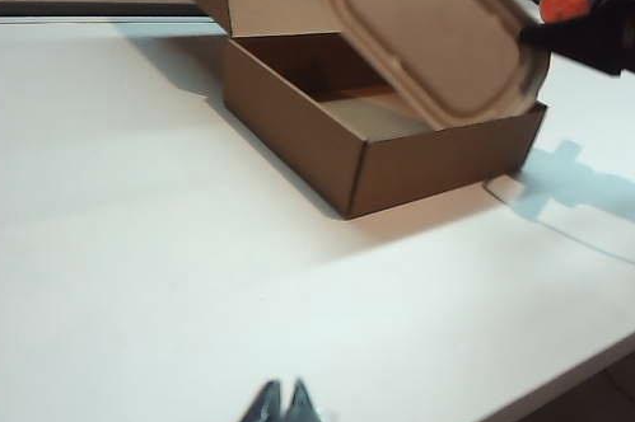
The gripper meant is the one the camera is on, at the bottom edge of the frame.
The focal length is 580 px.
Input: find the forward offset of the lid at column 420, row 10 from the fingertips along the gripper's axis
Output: Estimated 414 millimetres.
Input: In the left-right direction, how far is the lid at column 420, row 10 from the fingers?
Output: For the lid at column 420, row 10: 70 millimetres right.
